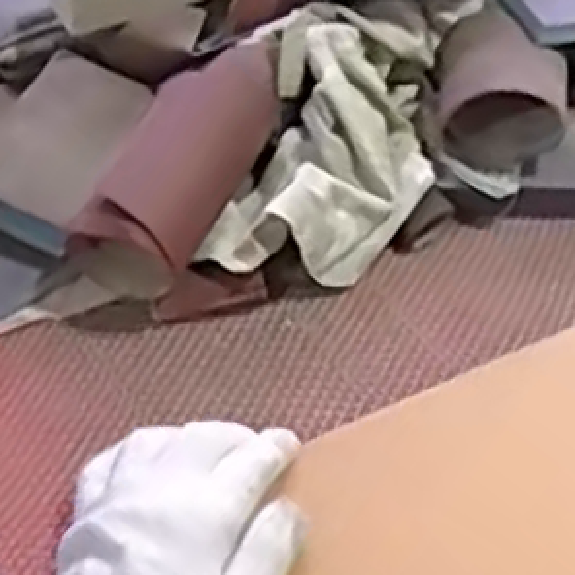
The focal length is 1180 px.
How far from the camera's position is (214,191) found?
0.64 m

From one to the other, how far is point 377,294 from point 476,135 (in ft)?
0.38

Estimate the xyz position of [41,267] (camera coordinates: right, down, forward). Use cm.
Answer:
(-13.3, -1.1, 63.5)

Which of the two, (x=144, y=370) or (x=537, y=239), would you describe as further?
(x=537, y=239)

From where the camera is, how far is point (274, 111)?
658 mm

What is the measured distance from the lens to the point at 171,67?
66.7 cm

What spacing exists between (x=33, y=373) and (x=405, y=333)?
200 millimetres

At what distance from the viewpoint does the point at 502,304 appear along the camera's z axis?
2.188 feet

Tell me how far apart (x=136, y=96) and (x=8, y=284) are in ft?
0.41

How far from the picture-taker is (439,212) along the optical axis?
26.39 inches

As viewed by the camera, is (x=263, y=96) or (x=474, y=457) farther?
(x=263, y=96)

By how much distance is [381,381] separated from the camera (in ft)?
2.09

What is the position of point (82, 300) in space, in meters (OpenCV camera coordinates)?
(-0.113, 0.007, 0.651)

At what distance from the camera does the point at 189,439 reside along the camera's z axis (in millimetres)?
535

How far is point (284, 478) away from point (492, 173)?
235 millimetres

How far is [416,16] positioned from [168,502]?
1.152ft

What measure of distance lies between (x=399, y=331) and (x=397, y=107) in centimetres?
13.4

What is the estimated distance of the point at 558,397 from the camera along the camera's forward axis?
600 millimetres

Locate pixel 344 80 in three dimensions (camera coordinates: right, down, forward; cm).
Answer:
(3.2, -11.6, 65.8)

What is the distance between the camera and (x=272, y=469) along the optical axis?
528 mm
